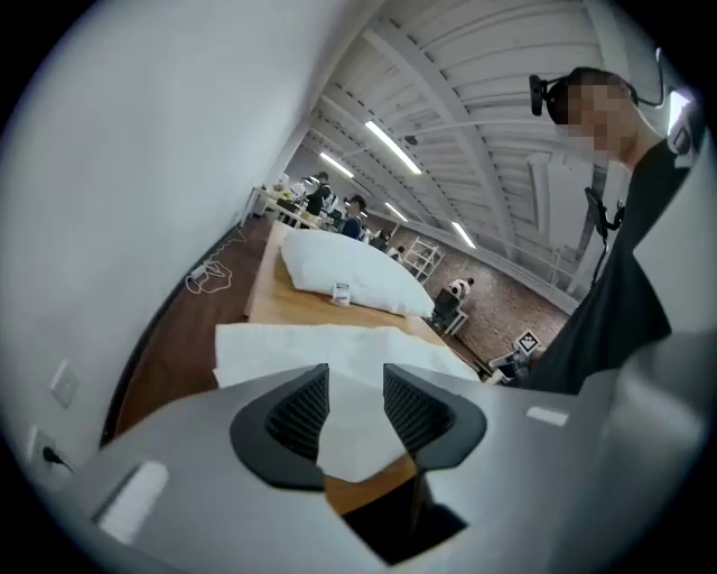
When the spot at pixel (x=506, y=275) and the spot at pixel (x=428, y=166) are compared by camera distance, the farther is the spot at pixel (x=506, y=275).
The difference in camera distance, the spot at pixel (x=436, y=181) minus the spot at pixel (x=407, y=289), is 2.88 metres.
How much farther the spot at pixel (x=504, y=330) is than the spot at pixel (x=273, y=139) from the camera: 1.67 metres.
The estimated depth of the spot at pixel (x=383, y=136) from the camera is 2.03 metres.
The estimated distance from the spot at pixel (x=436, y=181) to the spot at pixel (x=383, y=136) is 2.16 metres.
